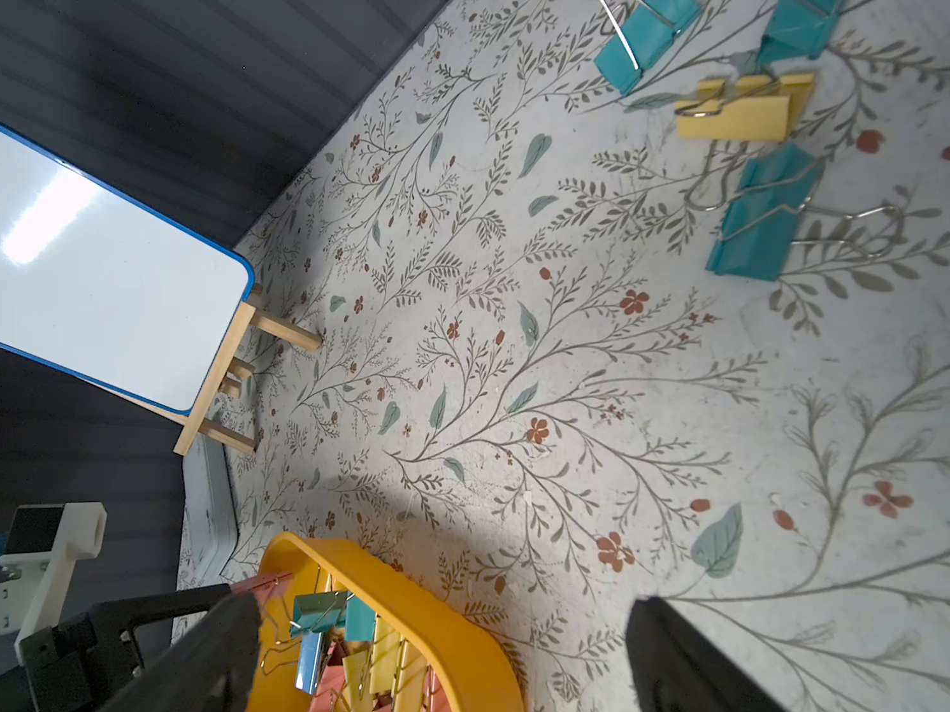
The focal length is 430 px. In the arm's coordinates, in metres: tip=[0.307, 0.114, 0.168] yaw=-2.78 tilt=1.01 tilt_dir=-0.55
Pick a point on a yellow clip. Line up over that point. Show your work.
Yellow clip: pixel (756, 113)
Going straight down, the gripper lands at: (680, 557)
Gap right in the image ≈ 0.062 m
Gap up in the image ≈ 0.184 m
Image right, in the arm's axes = (cos(yaw), sin(yaw)) = (cos(-2.78), sin(-2.78)) = (-0.935, -0.354)
Image up, in the arm's axes = (-sin(yaw), cos(yaw)) = (0.354, -0.935)
Move = gap right * image right + gap up * image up = 0.062 * (-0.935, -0.354) + 0.184 * (0.354, -0.935) = (0.007, -0.194) m
Target = tip + move = (0.307, 0.114) + (0.007, -0.194) = (0.314, -0.080) m
Distance to move = sqrt(0.007^2 + (-0.194)^2) = 0.194 m
Lined up before moving (within 0.02 m)? 0.194 >= 0.02, so no
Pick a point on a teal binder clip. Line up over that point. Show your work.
Teal binder clip: pixel (641, 30)
Going straight down, the gripper lands at: (680, 557)
Gap right in the image ≈ 0.021 m (measured parallel to the ground, though from here the point appears left of the landing spot)
Gap up in the image ≈ 0.265 m
Image right, in the arm's axes = (cos(yaw), sin(yaw)) = (cos(-2.78), sin(-2.78)) = (-0.935, -0.354)
Image up, in the arm's axes = (-sin(yaw), cos(yaw)) = (0.354, -0.935)
Move = gap right * image right + gap up * image up = 0.021 * (-0.935, -0.354) + 0.265 * (0.354, -0.935) = (0.074, -0.255) m
Target = tip + move = (0.307, 0.114) + (0.074, -0.255) = (0.381, -0.141) m
Distance to move = sqrt(0.074^2 + (-0.255)^2) = 0.266 m
Lined up before moving (within 0.02 m)? 0.266 >= 0.02, so no
